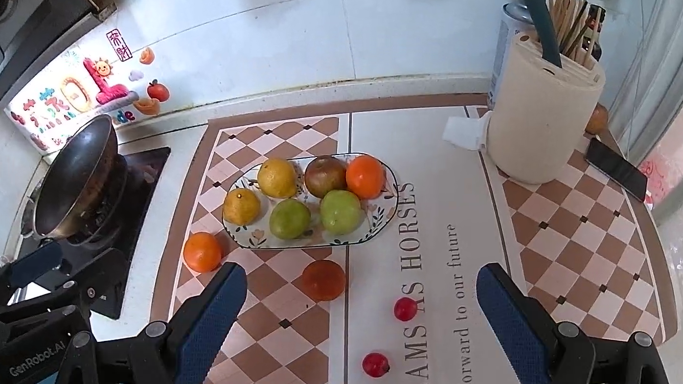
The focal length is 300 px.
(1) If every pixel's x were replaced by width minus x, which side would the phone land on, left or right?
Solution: Left.
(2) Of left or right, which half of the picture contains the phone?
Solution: Right.
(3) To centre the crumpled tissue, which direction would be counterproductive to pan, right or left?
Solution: Left.
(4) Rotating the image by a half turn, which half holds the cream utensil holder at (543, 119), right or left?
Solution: Left.
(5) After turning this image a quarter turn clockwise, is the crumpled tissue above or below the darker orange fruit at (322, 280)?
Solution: Below.
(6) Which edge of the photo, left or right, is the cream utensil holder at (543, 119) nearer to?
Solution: Right.
